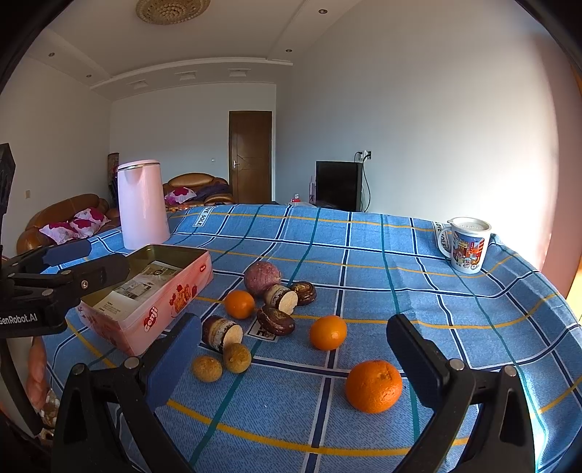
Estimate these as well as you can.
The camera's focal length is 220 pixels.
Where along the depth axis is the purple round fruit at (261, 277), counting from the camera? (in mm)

about 283 mm

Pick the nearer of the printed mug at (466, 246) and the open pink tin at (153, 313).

the open pink tin

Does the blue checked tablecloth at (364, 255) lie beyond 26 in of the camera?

no

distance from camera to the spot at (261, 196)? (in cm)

about 462.6 cm

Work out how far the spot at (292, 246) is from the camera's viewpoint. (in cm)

about 47.4 cm

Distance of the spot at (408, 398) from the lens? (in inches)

about 5.6 in

